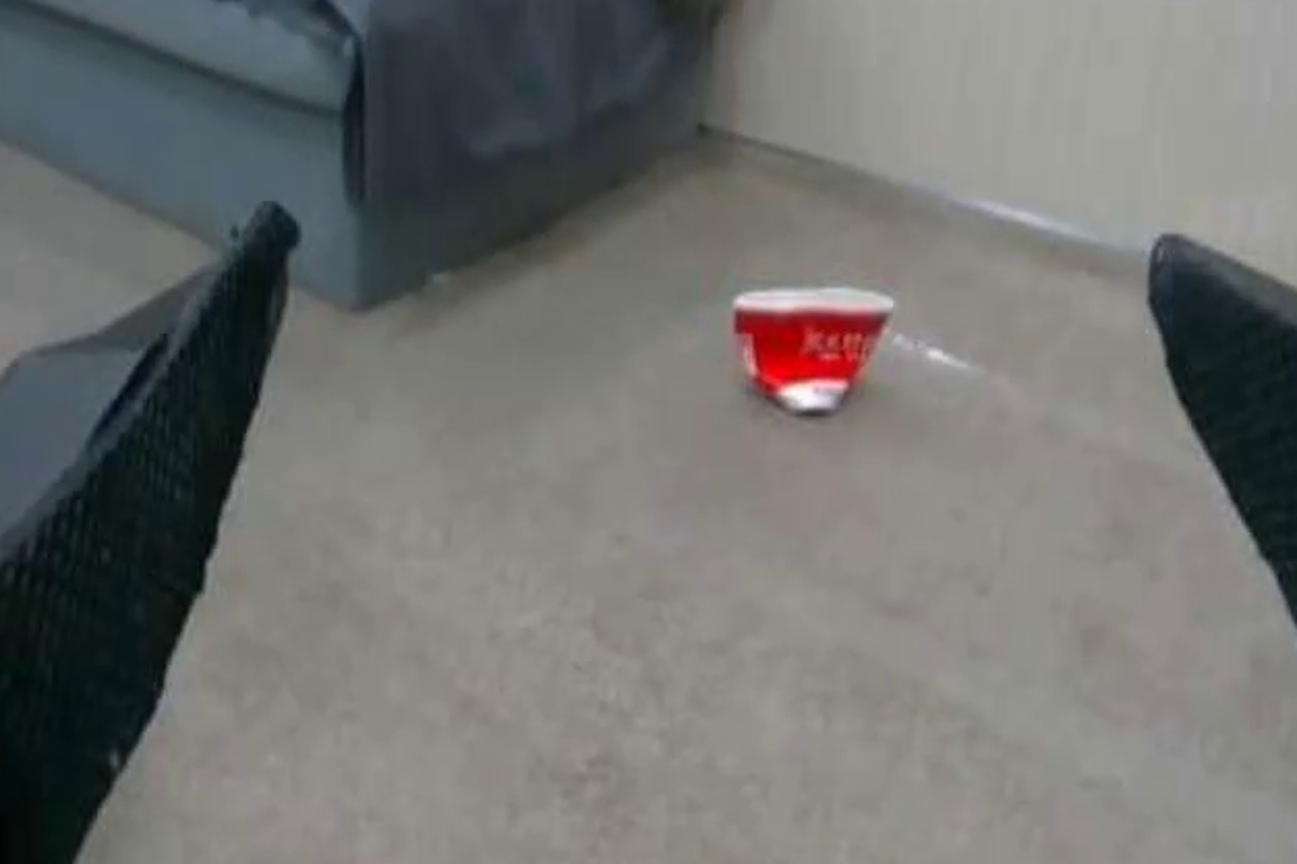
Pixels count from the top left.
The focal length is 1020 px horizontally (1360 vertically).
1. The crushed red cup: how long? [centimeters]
Best guess, 12.7 centimeters.
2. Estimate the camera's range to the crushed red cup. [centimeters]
Somewhere near 98.8 centimeters.
